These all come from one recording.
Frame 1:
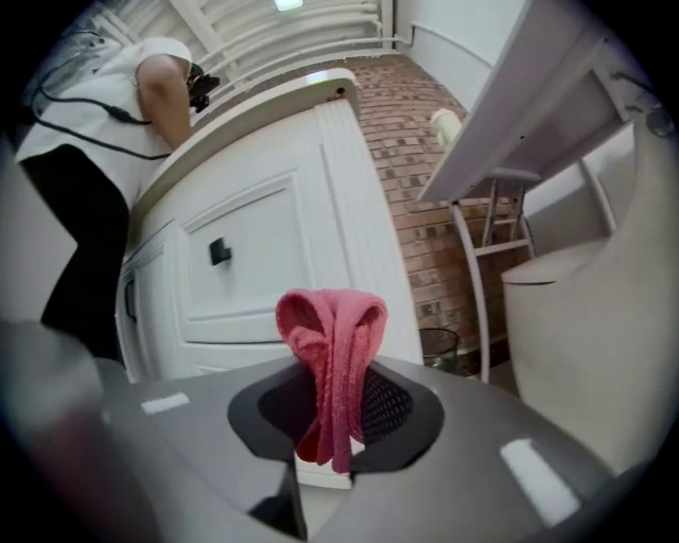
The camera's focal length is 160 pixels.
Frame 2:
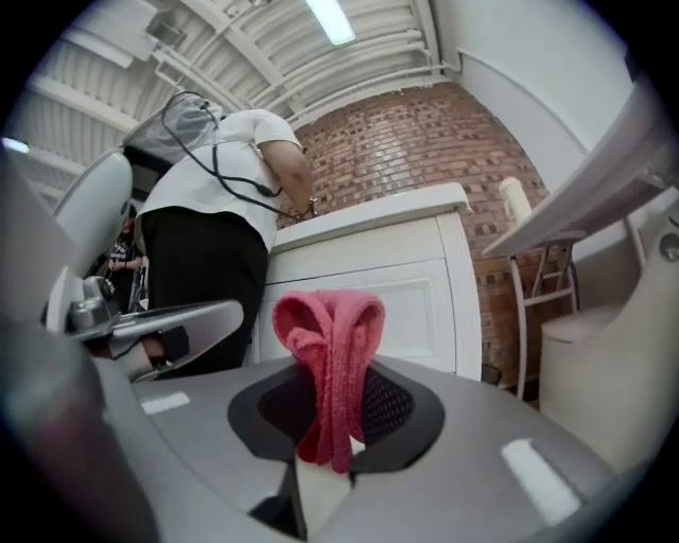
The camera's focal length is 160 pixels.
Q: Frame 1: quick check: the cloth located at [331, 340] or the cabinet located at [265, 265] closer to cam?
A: the cloth
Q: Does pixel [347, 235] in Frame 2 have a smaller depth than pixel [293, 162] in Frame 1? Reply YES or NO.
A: NO
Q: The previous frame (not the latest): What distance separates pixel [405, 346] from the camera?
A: around 13.8cm
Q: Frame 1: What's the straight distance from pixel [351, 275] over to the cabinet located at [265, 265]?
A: around 9.7cm
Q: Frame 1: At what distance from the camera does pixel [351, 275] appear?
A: around 15.1cm
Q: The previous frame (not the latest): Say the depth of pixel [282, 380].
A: around 6.5cm
